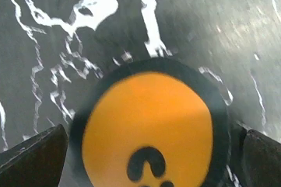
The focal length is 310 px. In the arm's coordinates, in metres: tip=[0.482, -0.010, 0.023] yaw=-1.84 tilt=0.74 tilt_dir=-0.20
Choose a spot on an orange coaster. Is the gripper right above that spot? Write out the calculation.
Orange coaster: at (147, 135)
Spot straight below the gripper: (154, 134)
Error right in the picture ~ -0.004 m
Error up in the picture ~ -0.001 m
Picture right, in the arm's axes = (cos(yaw), sin(yaw)) = (cos(-1.84), sin(-1.84)) = (-0.266, -0.964)
Picture up, in the arm's axes = (-sin(yaw), cos(yaw)) = (0.964, -0.266)
Move = error right * picture right + error up * picture up = -0.004 * (-0.266, -0.964) + (-0.001) * (0.964, -0.266) = (0.000, 0.004) m
Target = tip + move = (0.482, -0.010) + (0.000, 0.004) = (0.482, -0.006) m
Length of the move = sqrt(0.000**2 + 0.004**2) = 0.004 m
Lined up (within 0.02 m)? 0.004 < 0.02, so yes
